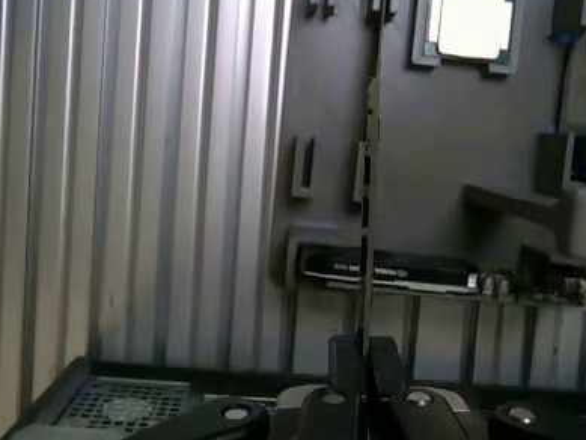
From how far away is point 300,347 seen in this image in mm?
382

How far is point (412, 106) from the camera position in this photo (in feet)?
1.170

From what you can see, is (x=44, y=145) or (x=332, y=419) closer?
(x=332, y=419)

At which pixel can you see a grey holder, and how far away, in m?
(434,146), 0.360 m

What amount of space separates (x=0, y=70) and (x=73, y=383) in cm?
18.8

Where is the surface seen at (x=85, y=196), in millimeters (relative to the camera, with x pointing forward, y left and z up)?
(362, 125, 14)

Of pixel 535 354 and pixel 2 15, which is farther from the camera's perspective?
pixel 535 354

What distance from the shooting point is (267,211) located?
1.212ft

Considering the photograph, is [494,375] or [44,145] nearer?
[44,145]

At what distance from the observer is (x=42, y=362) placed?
0.373 metres

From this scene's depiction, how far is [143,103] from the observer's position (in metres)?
0.359

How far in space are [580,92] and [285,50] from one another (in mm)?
176

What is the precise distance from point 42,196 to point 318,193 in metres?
0.166

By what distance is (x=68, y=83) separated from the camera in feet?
1.161

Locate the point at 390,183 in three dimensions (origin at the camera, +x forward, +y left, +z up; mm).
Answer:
(361, -60, 23)

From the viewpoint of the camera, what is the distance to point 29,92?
35.3cm

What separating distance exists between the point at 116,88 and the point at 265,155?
98mm

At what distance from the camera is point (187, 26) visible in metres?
0.354

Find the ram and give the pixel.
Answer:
[366, 208]
